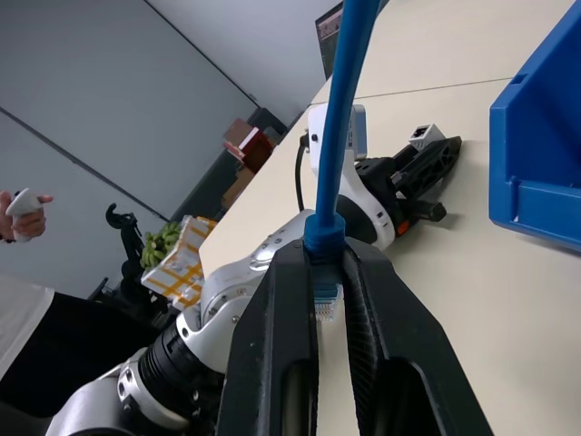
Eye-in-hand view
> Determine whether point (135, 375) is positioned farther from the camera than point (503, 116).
Yes.
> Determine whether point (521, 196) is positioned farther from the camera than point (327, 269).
Yes.
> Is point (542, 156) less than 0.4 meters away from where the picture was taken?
Yes.
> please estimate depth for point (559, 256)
0.20 meters.
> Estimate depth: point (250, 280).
0.24 meters.
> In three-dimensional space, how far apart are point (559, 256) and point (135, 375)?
0.27 meters.
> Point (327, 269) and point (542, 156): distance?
0.15 meters.
